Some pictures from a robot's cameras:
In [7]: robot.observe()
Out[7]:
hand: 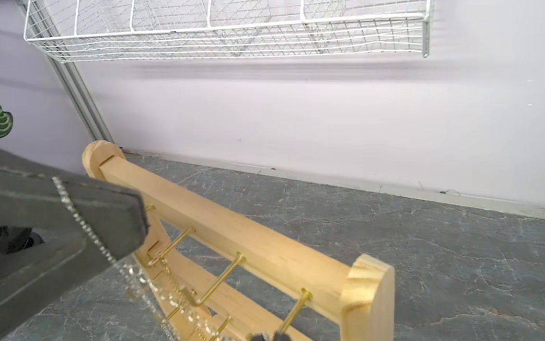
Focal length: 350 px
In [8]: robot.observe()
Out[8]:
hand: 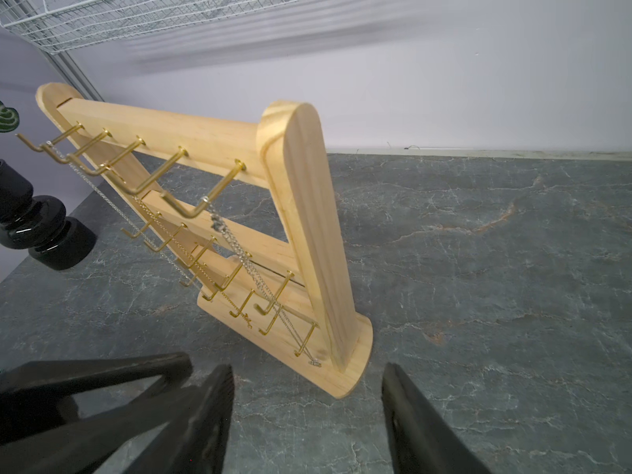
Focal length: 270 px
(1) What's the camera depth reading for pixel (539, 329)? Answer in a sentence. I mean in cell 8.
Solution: Pixel (539, 329) sits about 29.7cm away.
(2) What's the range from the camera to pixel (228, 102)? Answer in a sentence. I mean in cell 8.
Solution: The depth is 56.1cm.
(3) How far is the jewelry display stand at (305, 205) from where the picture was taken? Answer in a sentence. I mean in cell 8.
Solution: The depth is 11.2cm.
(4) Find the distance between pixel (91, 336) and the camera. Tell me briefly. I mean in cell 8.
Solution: Close to 39.2cm.
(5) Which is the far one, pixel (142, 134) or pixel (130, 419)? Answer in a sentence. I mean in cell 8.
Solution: Pixel (142, 134) sits farther back.
